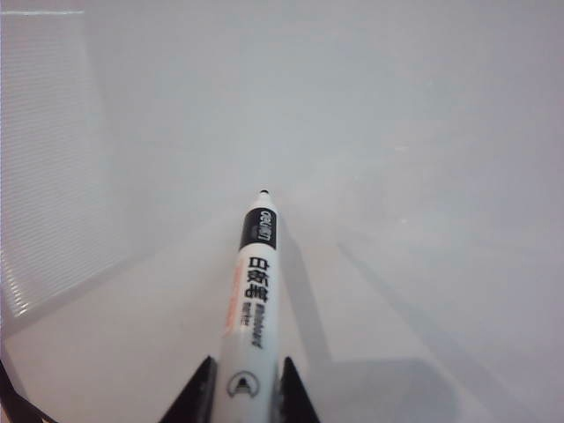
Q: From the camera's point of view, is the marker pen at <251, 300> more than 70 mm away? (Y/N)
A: Y
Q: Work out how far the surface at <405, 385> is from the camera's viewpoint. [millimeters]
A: It's roughly 223 mm from the lens.
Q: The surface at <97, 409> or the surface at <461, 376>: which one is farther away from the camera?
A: That would be the surface at <97, 409>.
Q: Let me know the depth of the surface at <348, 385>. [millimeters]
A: Close to 244 mm.
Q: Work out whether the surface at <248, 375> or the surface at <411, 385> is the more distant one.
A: The surface at <411, 385> is farther.
